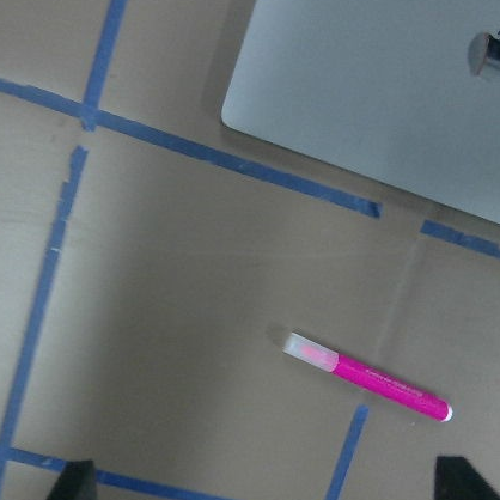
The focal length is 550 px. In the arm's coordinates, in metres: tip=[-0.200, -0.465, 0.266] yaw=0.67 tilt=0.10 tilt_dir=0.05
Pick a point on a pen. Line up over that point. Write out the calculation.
Pen: at (367, 378)
Where the gripper would land: (207, 288)
Error right in the image ≈ 0.123 m
Error up in the image ≈ -0.069 m
Image right, in the arm's axes = (cos(yaw), sin(yaw)) = (cos(0.67), sin(0.67)) = (0.784, 0.621)
Image up, in the arm's axes = (-sin(yaw), cos(yaw)) = (-0.621, 0.784)
Move = error right · image right + error up · image up = 0.123 · (0.784, 0.621) + (-0.069) · (-0.621, 0.784) = (0.139, 0.022) m
Goal = tip + move = (-0.200, -0.465) + (0.139, 0.022) = (-0.061, -0.443) m
Length of the move = √(0.139² + 0.022²) = 0.141 m
Lined up before the move (within 0.02 m)? 0.141 ≥ 0.02, so no
